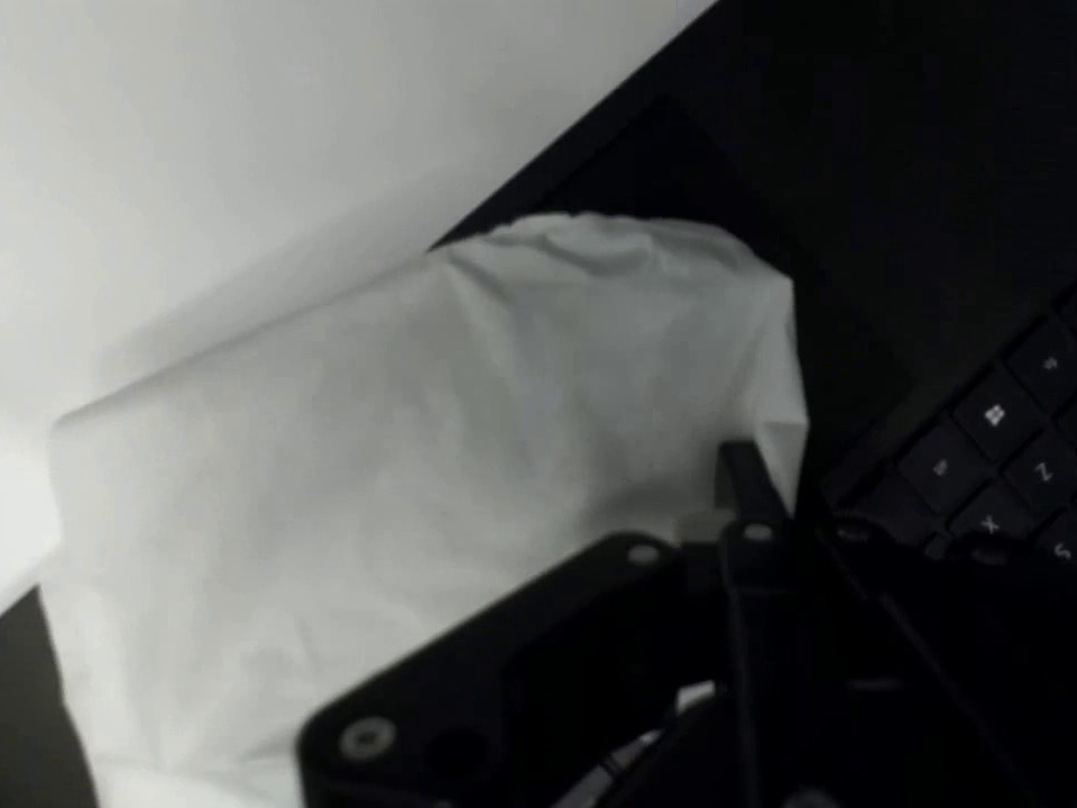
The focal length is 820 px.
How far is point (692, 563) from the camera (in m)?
0.128
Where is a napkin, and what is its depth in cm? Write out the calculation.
Position in the image: (386, 483)
Opposite edges: (59, 664), (796, 338)
Span in the image = sqrt((796 - 59)**2 + (664 - 338)**2) = 806 px
Real span ~ 15.9 cm
Depth = focal length * real span / span in the image = 820 * 15.9 / 806 = 16.2 cm
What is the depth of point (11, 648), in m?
0.175
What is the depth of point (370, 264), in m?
0.187
